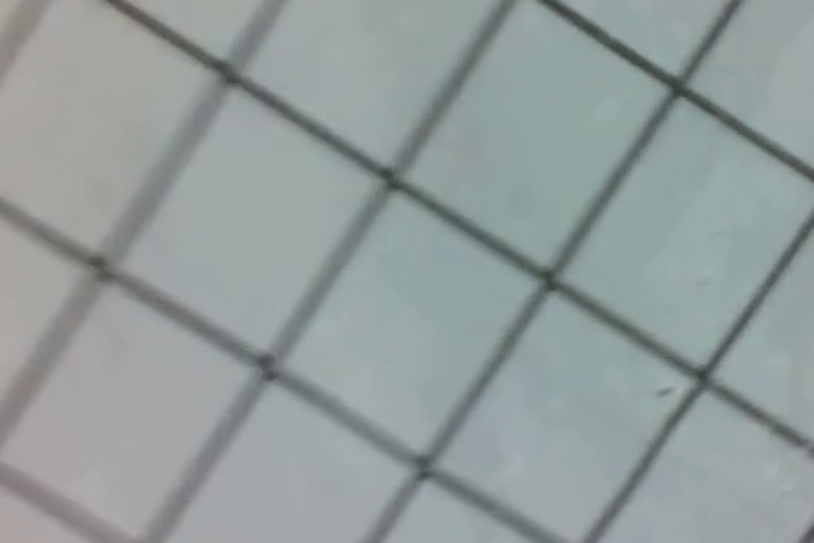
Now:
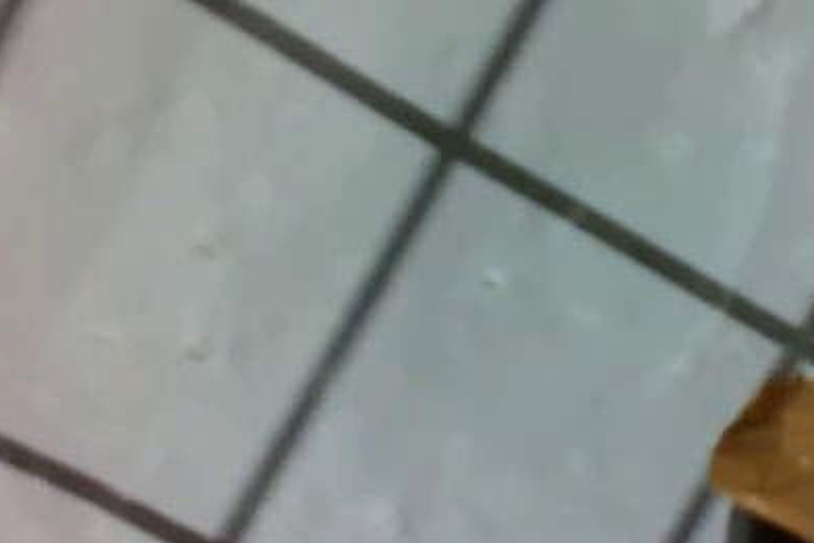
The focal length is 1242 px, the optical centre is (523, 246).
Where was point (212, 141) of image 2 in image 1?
[726, 186]
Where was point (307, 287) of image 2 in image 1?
[761, 252]
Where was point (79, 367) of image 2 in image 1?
[657, 285]
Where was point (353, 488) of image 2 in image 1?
[773, 347]
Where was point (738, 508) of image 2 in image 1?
out of view
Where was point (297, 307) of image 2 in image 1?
[755, 261]
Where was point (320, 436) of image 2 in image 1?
[760, 322]
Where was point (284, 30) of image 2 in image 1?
[763, 138]
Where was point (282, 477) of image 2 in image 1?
[741, 341]
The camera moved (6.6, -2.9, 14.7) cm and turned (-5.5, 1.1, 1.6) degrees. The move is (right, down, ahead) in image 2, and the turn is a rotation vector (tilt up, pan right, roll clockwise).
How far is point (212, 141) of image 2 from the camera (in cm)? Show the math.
Same point in image 1: (726, 186)
Lens distortion: small
Without the rotation = (726, 186) rotated by (5.5, -1.1, -1.6) degrees = (700, 61)
Disparity in x = 700 − 212 = 488 px
Pixels from centre = 700 − 523 = 177 px
Depth = (focal length × move right − pixels from centre × move ahead) ÷ disparity = (1242 × 6.6 − 177 × 14.7) ÷ 488 = (8197.2 − 2601.9) ÷ 488 = 5595.3 ÷ 488 = 11.5 cm
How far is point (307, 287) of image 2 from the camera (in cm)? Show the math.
Same point in image 1: (761, 252)
Lens distortion: small
Without the rotation = (761, 252) rotated by (5.5, -1.1, -1.6) degrees = (736, 126)
Disparity in x = 736 − 307 = 429 px
Pixels from centre = 736 − 523 = 213 px
Depth = (focal length × move right − pixels from centre × move ahead) ÷ disparity = (1242 × 6.6 − 213 × 14.7) ÷ 429 = (8197.2 − 3131.1) ÷ 429 = 5066.1 ÷ 429 = 11.8 cm
